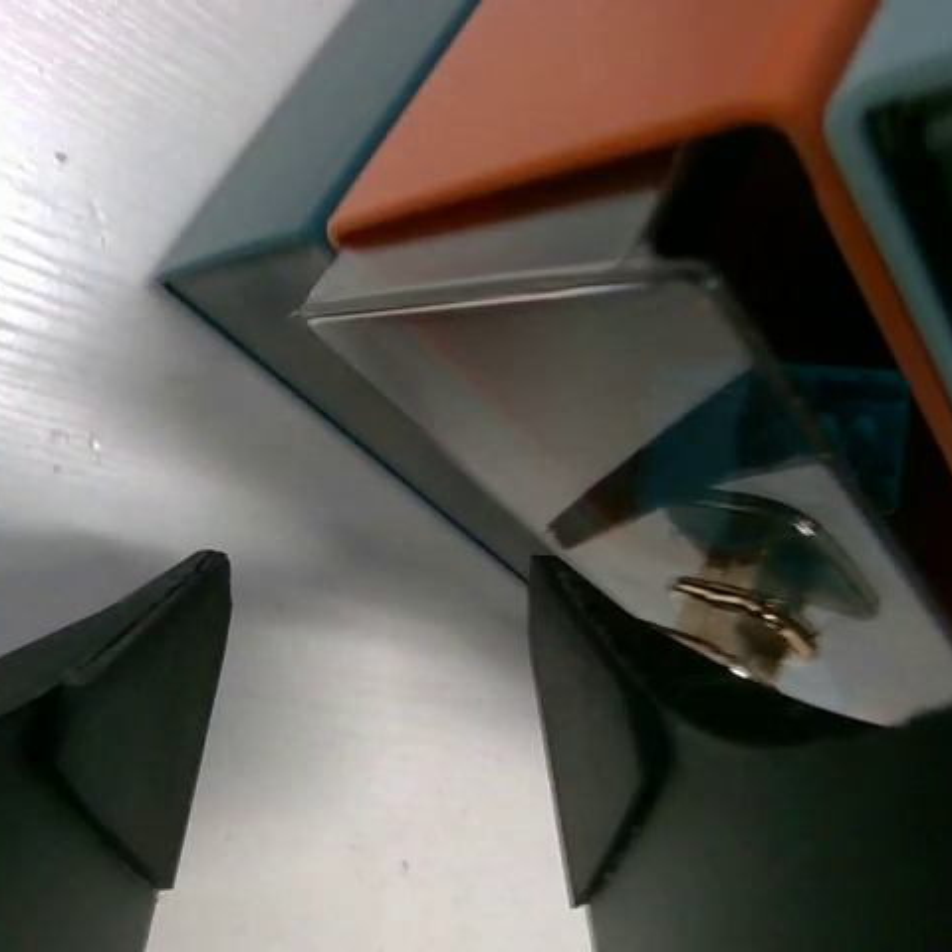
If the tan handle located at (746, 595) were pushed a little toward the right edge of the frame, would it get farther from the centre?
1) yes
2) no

1

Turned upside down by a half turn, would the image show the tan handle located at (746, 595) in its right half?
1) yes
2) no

2

